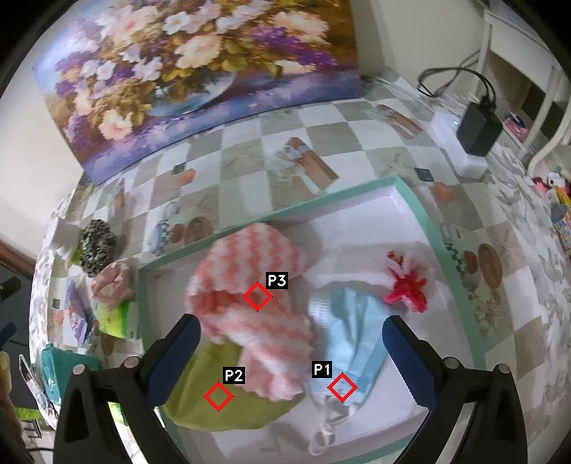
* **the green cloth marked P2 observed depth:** 13.7 centimetres
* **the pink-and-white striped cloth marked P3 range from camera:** 15.7 centimetres
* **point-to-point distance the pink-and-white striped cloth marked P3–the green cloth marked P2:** 8.8 centimetres
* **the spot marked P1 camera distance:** 13.7 centimetres
